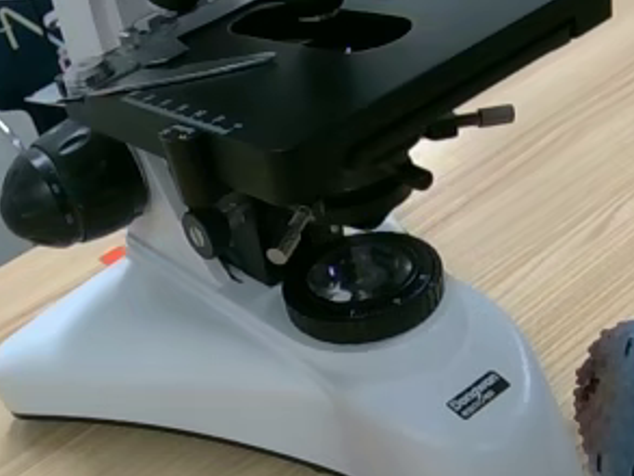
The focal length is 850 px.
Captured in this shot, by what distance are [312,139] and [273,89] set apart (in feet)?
0.124

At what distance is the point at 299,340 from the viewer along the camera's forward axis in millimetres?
341

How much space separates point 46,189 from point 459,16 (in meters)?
0.184

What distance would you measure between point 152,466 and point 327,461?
0.324ft

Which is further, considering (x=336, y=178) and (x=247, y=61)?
(x=247, y=61)

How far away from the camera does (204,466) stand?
0.390 meters

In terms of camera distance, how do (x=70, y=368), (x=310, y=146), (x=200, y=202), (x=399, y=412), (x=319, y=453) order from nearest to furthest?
(x=310, y=146) < (x=200, y=202) < (x=399, y=412) < (x=319, y=453) < (x=70, y=368)

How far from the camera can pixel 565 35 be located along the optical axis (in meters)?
0.289

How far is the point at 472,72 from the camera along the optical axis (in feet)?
0.879

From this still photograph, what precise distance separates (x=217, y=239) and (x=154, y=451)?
119 mm

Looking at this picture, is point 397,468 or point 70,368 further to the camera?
point 70,368

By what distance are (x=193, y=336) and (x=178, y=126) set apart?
0.141 m

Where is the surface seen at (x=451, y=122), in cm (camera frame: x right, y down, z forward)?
(4.2, -3.6, 28.7)

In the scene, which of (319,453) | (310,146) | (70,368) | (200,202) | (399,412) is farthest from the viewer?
(70,368)

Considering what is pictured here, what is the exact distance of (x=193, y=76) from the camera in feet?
0.945

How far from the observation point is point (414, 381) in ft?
1.063

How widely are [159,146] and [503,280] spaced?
25.0 cm

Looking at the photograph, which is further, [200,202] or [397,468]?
[397,468]

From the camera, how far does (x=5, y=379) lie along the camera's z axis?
1.367 ft

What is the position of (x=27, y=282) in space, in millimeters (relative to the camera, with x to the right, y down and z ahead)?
(-201, 30, 575)

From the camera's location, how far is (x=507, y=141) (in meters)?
0.605

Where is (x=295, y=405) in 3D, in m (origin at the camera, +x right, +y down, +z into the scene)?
(-0.009, 0.068, 0.341)

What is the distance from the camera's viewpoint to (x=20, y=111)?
56.59 inches
